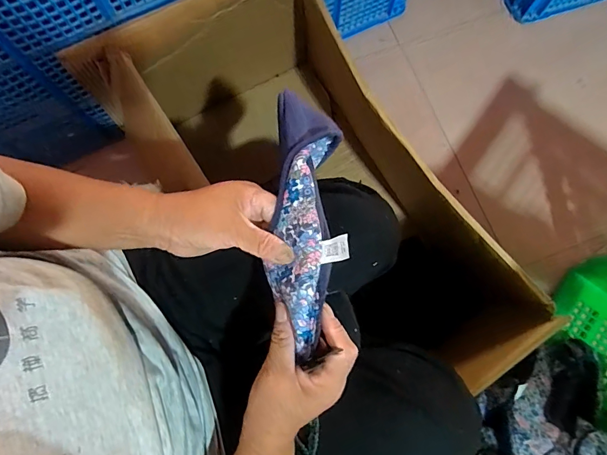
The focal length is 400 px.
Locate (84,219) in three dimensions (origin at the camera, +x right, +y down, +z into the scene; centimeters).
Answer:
(-18.9, -0.7, 34.6)

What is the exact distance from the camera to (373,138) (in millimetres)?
880

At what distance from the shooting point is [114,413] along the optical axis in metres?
0.292

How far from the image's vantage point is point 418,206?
2.865 ft

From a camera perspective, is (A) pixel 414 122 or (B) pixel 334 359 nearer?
(B) pixel 334 359

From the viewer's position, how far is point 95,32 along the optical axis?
2.141 ft

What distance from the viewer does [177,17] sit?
678 mm

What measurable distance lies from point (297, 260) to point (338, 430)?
0.208 metres

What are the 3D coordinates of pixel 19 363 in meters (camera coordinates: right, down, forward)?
(-0.169, 0.081, 0.238)

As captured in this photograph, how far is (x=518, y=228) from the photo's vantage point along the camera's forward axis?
884mm

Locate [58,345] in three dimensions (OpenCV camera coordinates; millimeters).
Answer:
(-162, 78, 265)

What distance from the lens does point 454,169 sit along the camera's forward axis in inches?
35.84

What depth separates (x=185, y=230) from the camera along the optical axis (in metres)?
0.334

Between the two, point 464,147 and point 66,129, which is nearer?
point 66,129

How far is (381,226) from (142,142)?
453mm

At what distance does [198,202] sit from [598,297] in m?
0.866

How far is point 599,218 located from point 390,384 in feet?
2.594

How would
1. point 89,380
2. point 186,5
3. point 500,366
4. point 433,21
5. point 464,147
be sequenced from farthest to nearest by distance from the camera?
point 433,21, point 464,147, point 186,5, point 500,366, point 89,380

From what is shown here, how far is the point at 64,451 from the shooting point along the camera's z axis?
243 millimetres

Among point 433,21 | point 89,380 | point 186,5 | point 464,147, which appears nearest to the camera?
point 89,380

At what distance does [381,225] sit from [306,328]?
0.175 m

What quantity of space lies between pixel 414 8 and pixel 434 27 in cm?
7.3

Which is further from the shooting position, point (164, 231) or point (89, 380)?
point (164, 231)
